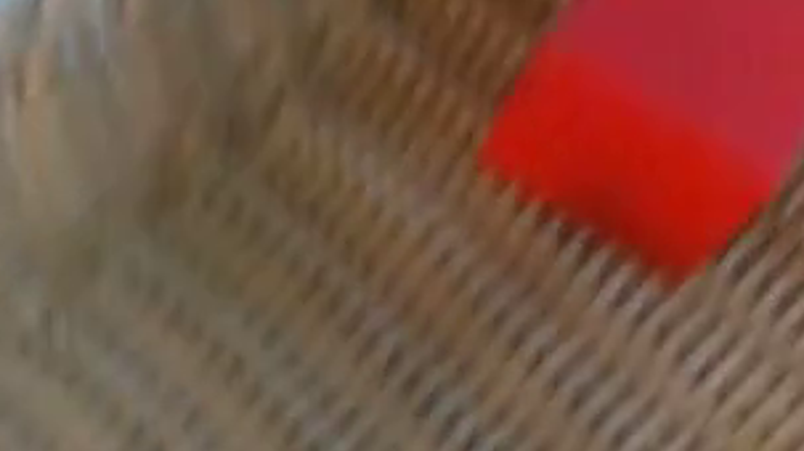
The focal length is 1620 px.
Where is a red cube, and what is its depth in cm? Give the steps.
Pixel: (656, 118)
Opposite edges: (568, 7), (802, 142)
Span in pixels = √((802 − 568)² + (142 − 7)²) = 270 px
Physical span ≈ 4.8 cm
Depth = focal length × physical span / span in pixels = 1620 × 4.8 / 270 = 28.8 cm
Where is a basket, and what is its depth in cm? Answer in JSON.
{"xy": [155, 269], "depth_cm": 32.8}
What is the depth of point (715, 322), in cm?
33.6
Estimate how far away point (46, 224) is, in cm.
31.3
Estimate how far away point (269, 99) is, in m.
0.34
